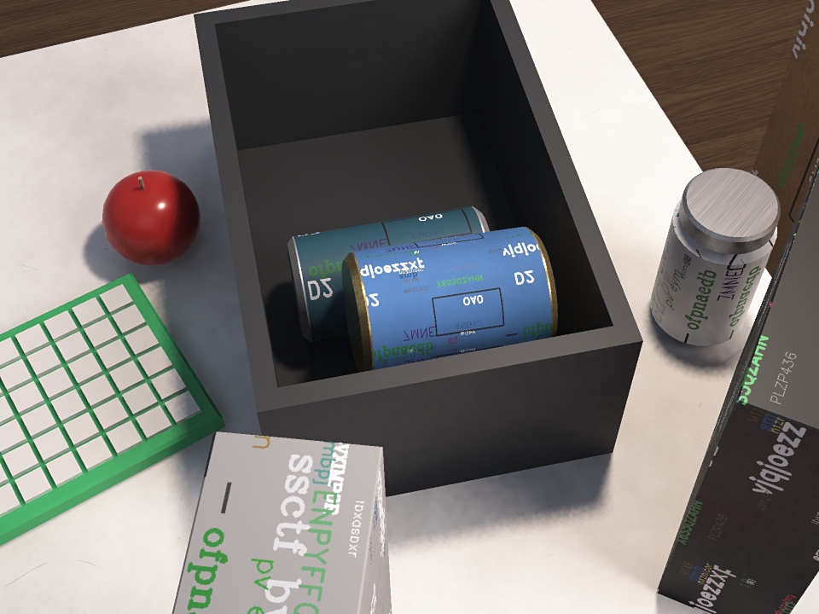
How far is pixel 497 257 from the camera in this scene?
2.144 ft

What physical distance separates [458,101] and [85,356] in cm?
31.9

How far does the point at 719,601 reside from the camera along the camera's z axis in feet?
2.081

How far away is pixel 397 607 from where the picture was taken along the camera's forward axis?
65.6cm

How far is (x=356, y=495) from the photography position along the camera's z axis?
1.299 feet

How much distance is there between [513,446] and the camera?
2.220 feet

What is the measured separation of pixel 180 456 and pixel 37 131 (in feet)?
0.978

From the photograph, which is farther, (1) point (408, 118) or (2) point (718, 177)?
(1) point (408, 118)

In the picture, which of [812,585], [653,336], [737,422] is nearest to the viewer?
[737,422]

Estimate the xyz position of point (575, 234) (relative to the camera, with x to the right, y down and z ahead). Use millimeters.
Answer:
(92, -40, 661)

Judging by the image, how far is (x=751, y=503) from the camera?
54.6 centimetres

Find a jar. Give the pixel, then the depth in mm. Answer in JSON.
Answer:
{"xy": [714, 256], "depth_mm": 679}

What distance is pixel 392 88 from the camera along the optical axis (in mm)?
833

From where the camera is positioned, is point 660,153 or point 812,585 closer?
point 812,585

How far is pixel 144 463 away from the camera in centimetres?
70.0

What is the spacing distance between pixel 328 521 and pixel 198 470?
0.331 meters

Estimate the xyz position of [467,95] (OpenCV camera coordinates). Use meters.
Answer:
(0.041, -0.151, 0.854)

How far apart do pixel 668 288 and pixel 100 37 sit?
486 mm
